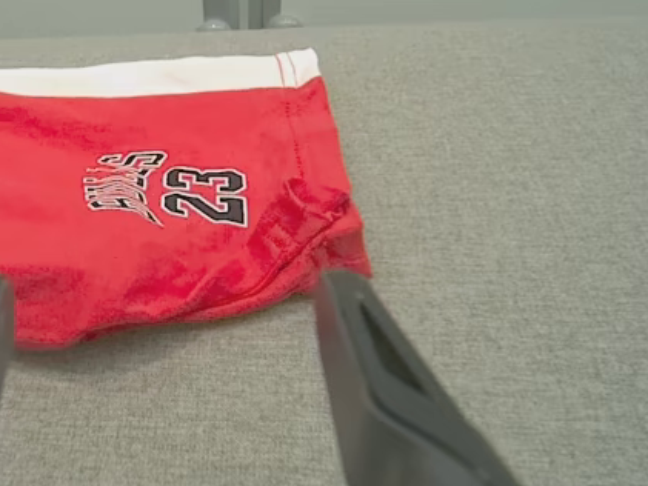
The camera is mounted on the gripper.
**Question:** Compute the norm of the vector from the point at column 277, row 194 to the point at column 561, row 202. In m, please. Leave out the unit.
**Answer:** 0.106

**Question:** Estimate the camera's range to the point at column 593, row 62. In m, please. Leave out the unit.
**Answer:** 0.417

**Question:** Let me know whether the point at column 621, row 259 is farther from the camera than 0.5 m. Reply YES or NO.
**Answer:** NO.

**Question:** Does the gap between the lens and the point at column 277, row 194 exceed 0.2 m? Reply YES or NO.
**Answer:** YES.

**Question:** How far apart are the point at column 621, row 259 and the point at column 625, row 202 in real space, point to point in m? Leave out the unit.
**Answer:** 0.035

